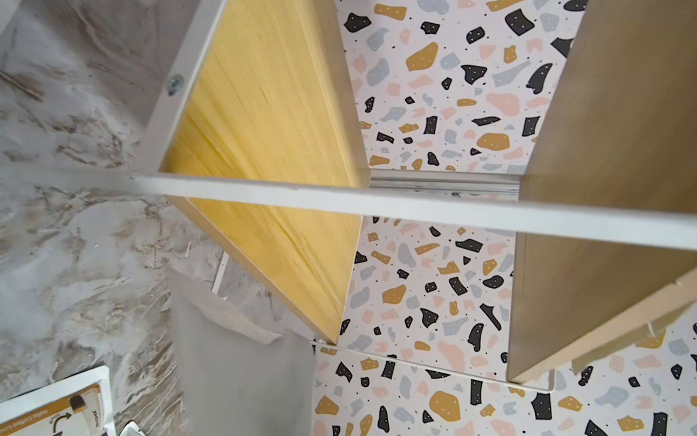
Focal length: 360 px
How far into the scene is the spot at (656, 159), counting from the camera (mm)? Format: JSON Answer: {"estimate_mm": 147}
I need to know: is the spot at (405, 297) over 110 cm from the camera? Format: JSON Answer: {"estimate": false}
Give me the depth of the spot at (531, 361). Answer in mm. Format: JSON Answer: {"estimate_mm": 262}
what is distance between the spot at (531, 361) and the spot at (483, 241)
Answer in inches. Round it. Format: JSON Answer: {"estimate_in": 26}
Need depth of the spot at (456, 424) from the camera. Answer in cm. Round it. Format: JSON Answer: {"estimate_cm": 73}
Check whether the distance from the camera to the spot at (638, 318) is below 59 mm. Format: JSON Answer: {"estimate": false}
